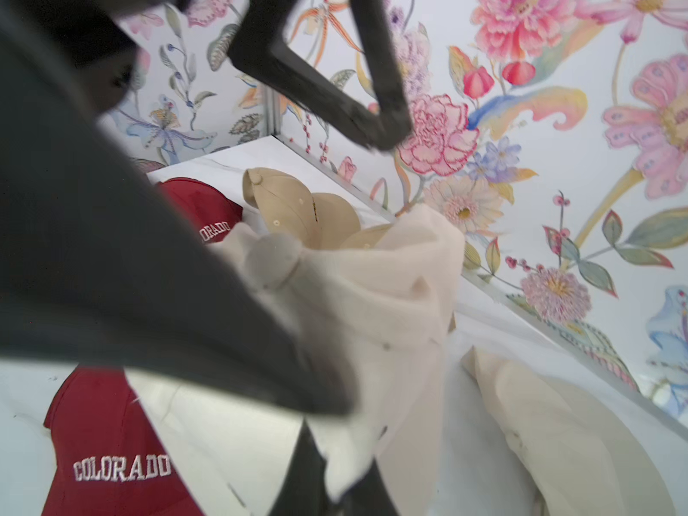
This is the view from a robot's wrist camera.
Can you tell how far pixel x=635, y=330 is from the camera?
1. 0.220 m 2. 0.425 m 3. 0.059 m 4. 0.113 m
2
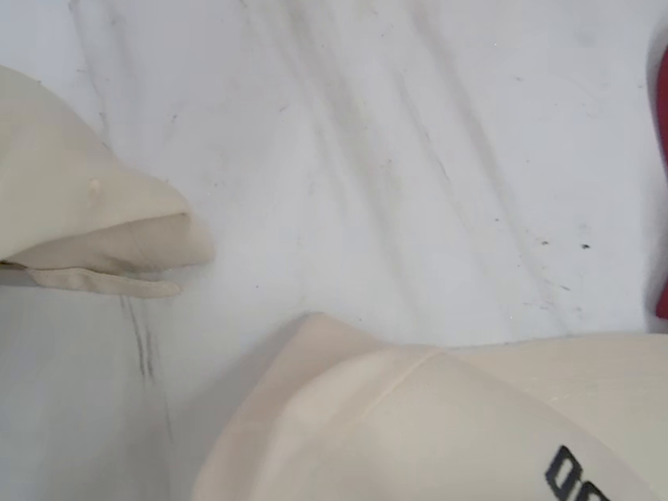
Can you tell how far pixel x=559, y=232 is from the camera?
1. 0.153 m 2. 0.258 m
2
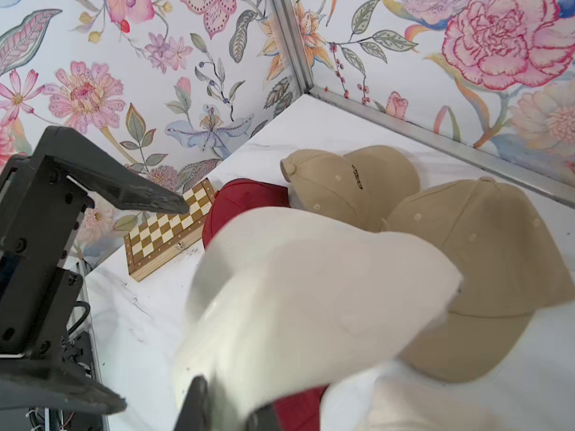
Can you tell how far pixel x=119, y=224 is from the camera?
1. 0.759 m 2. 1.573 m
1
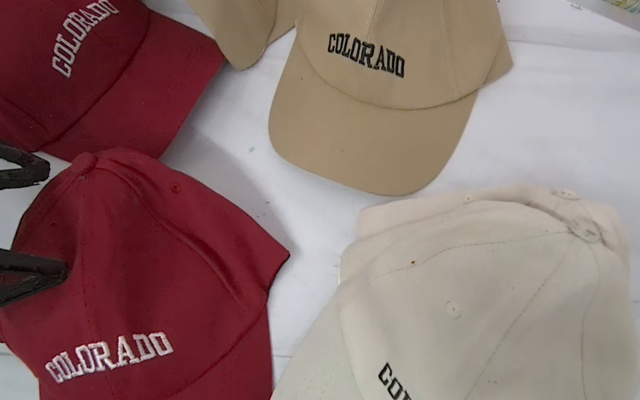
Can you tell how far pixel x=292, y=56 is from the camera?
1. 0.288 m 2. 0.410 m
2
